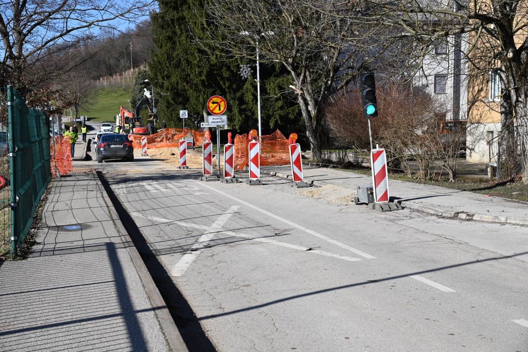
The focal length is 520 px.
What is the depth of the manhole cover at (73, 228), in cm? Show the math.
Endpoints: (62, 228), (82, 227)
Real size: about 36.1 cm
Size in the image = sqrt((82 - 62)^2 + (228 - 227)^2) = 20 px
Depth = focal length * real size / size in the image = 520 * 36.1 / 20 = 938.6 cm
